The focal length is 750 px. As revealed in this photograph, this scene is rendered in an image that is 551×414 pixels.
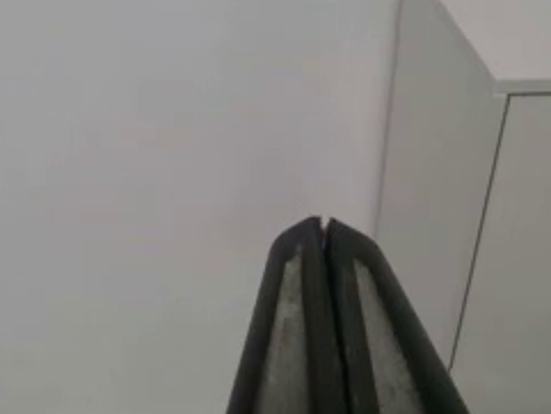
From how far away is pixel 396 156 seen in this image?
71.3 cm

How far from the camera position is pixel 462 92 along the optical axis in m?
0.509

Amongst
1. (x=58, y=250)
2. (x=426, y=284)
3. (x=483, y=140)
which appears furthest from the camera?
(x=58, y=250)

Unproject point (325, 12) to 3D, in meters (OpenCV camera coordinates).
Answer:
(0.044, -0.172, 0.688)

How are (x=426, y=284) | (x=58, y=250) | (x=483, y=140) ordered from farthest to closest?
(x=58, y=250) > (x=426, y=284) > (x=483, y=140)

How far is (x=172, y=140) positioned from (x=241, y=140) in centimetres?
6.8

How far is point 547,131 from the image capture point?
0.453 metres

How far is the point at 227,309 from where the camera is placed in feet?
2.889

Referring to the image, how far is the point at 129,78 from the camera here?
70.8 cm

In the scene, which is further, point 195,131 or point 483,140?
point 195,131

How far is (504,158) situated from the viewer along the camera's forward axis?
0.459m

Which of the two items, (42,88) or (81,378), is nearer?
(42,88)

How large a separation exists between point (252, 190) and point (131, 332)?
0.247 meters

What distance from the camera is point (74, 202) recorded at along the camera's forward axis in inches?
30.66

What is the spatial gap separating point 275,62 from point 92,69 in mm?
168

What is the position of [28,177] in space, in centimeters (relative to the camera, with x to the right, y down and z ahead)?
(-24.9, -2.9, 75.7)

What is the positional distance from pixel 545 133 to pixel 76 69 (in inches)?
16.90

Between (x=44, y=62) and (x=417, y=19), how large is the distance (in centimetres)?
33.2

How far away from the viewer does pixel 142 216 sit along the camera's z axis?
0.795 metres

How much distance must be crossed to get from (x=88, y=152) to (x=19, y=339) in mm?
277

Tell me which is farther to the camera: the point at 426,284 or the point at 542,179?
the point at 426,284

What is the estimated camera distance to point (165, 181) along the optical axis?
77.3 centimetres

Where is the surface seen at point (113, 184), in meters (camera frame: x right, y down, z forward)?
(-0.167, -0.023, 0.770)
